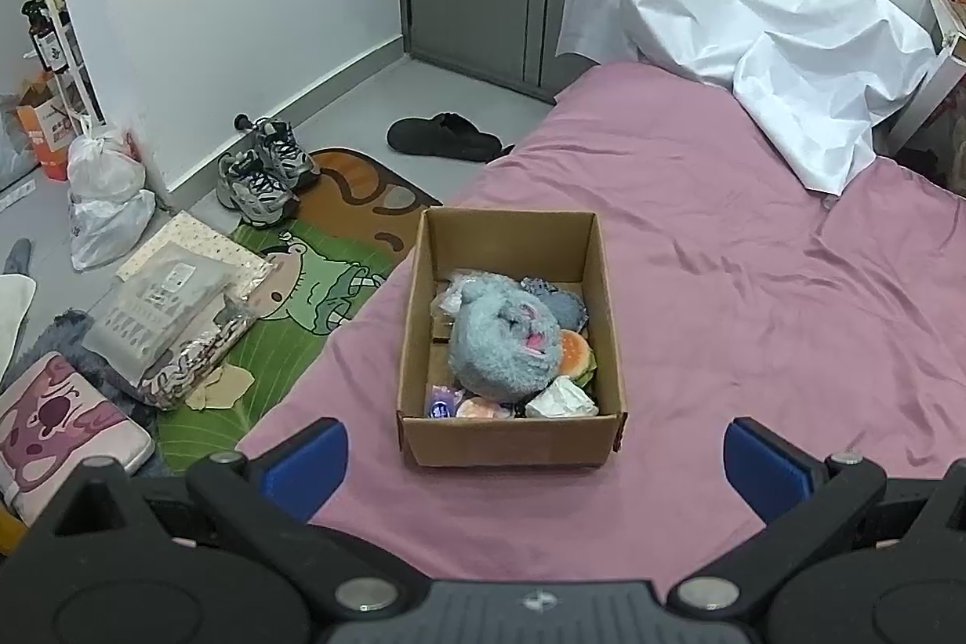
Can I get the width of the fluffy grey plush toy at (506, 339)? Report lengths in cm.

Approximately 8.2 cm.

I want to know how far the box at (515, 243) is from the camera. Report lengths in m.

That's 0.507 m.

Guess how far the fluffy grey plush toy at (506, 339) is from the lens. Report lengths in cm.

It's roughly 41.5 cm from the lens.

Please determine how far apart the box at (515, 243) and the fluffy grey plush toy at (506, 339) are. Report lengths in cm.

Around 11.8 cm.

